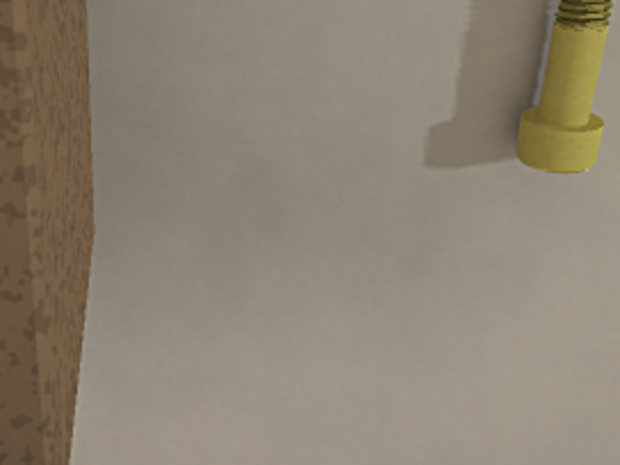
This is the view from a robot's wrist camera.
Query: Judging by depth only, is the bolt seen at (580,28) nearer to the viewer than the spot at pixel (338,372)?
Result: yes
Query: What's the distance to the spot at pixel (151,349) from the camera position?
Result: 0.161 metres
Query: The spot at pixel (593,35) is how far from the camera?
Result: 0.137 metres
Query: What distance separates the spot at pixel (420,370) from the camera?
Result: 0.174 metres
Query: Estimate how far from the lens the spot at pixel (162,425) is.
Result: 0.170 metres
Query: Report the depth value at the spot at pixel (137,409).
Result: 0.167 metres
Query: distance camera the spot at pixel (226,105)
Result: 0.142 metres
